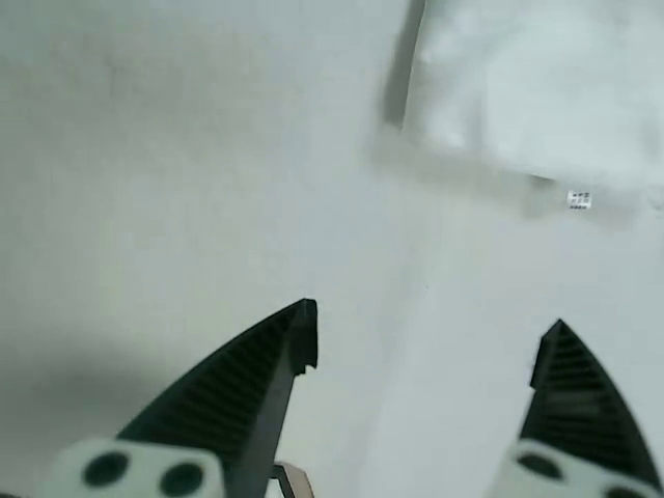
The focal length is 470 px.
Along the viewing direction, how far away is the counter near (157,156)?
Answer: ~24.6 cm
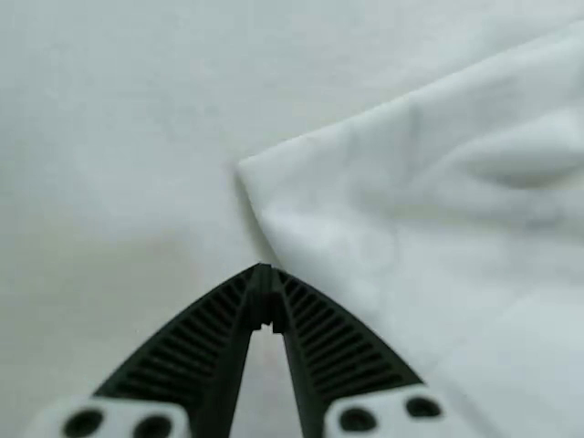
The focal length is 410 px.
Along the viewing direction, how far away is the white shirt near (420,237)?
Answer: ~17.3 cm
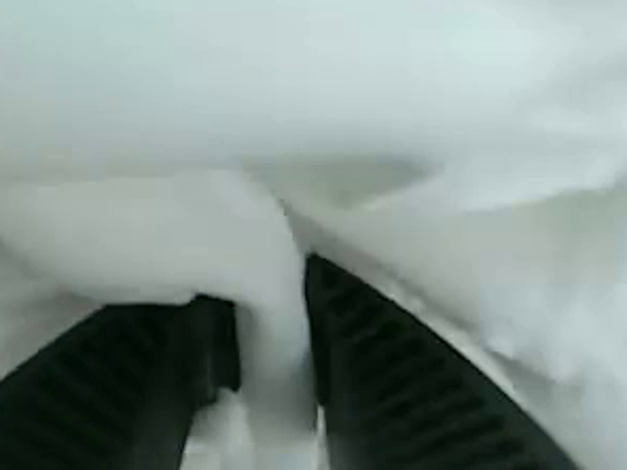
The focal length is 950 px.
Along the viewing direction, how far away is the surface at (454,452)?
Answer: ~9.9 cm
